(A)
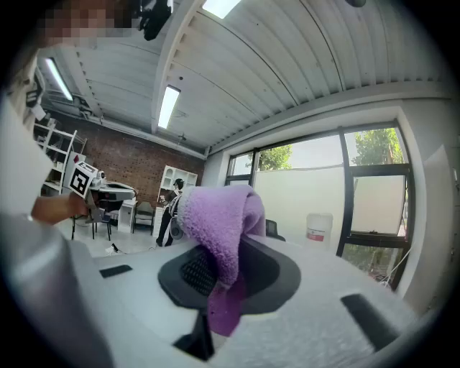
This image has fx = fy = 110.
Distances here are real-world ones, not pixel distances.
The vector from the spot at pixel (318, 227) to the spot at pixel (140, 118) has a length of 4.14 m.
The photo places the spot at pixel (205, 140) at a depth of 3.21 m.
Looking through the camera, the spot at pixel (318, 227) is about 0.82 m away.
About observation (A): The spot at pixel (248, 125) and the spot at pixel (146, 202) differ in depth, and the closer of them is the spot at pixel (248, 125).
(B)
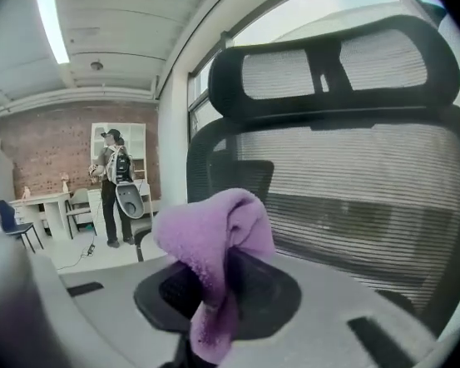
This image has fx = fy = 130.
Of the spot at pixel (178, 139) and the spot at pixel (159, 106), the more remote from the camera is the spot at pixel (159, 106).
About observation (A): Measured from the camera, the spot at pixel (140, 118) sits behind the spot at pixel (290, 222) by 0.64 m.
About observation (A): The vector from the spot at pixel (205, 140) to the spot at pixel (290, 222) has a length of 3.08 m.
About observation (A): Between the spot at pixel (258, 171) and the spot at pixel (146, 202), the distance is 3.23 m.
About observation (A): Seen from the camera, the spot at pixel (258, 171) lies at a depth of 2.36 m.
